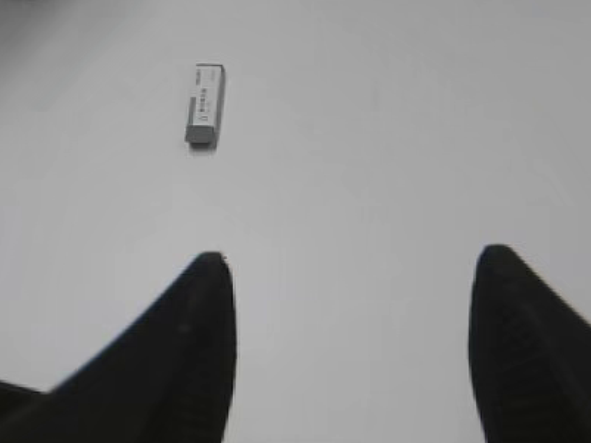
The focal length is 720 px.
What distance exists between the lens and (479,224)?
0.380m

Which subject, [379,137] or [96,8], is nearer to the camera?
[379,137]

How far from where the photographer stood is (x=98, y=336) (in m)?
0.360

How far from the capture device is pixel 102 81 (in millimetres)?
436

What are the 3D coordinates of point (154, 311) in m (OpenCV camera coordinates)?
(-0.019, 0.012, 0.100)

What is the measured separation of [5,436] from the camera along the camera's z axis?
0.075m

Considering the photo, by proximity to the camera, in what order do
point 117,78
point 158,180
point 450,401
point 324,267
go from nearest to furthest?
point 450,401
point 324,267
point 158,180
point 117,78

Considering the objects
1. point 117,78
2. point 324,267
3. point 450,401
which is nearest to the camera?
point 450,401

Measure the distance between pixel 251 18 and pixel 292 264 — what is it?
17.7cm

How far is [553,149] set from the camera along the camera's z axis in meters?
0.403

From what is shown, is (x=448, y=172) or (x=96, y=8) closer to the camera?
(x=448, y=172)

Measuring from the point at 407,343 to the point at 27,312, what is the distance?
0.182 meters

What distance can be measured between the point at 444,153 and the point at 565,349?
326 mm

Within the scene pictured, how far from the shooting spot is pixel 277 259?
1.230ft

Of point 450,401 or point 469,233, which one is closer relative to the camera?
point 450,401

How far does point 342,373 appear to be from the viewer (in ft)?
1.133

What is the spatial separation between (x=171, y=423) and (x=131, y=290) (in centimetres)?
29.0

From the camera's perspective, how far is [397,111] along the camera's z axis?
420 mm

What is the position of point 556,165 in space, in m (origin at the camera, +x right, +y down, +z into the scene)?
(0.147, -0.031, 0.397)

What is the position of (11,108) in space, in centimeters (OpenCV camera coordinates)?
(-16.1, -6.6, 42.8)

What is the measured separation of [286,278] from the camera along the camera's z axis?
0.370 m

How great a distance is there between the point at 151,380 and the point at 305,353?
0.271 m

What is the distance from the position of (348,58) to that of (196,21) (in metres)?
0.100
